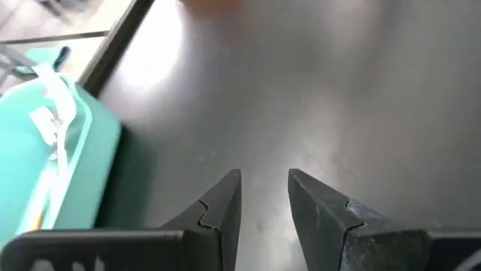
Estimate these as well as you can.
How far ahead along the tool axis is the teal bin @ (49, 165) from the TCP? Measure in inches. A rough figure will do. Answer in JSON.
=> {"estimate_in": 8}
Camera view: the teal bin left or right of the gripper? Answer in JSON.
=> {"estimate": "left"}
